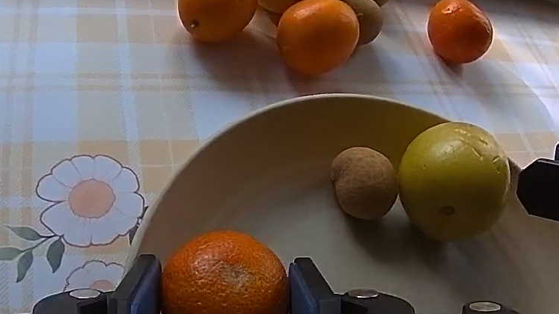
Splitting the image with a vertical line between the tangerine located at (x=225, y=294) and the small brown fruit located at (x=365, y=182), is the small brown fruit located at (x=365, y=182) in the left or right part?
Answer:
right
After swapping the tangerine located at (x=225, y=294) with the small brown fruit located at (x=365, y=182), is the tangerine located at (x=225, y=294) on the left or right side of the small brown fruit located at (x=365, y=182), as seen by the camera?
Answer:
right
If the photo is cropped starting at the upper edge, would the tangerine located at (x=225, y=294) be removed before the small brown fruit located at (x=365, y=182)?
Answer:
no
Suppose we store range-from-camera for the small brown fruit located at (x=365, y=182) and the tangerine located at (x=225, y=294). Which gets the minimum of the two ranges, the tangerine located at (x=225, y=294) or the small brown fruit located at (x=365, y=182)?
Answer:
the tangerine
